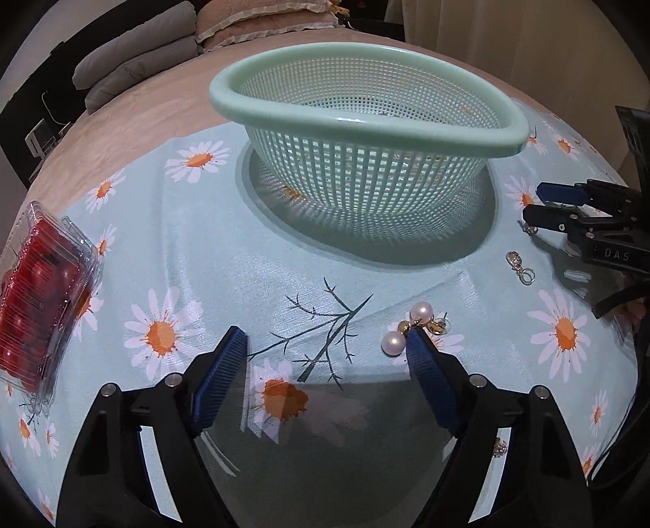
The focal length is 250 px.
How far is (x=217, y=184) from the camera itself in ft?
0.54

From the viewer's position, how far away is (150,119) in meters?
0.27

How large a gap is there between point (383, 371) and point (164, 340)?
0.11 meters

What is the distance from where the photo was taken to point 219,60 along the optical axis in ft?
1.57

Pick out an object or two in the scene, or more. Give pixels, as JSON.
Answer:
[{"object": "ring", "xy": [518, 264]}, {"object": "green mesh basket", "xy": [406, 134]}]

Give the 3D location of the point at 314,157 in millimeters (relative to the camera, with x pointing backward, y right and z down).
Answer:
(-100, -4, -45)

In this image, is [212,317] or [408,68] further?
[408,68]

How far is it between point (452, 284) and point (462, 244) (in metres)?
0.03

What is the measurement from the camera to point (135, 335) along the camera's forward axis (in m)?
0.11

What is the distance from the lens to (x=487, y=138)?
0.231ft

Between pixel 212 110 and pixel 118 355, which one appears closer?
pixel 118 355

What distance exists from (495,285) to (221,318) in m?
0.16

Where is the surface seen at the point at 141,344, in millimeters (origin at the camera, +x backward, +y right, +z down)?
(-108, -103, 45)

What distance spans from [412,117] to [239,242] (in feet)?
0.66

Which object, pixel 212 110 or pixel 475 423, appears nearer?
pixel 475 423

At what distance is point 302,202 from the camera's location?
0.510ft

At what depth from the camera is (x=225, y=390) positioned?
8.6cm

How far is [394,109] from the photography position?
211 millimetres
